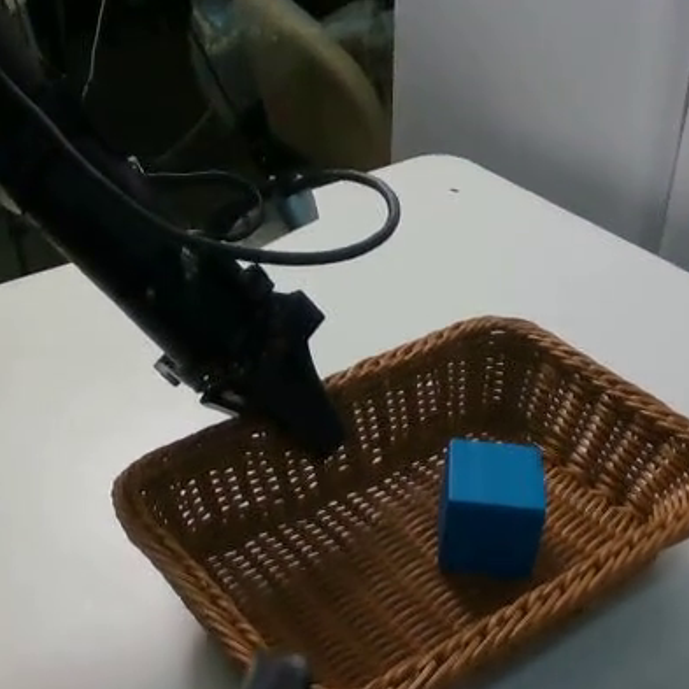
Measured across, the blue cube comes to 5.3cm.
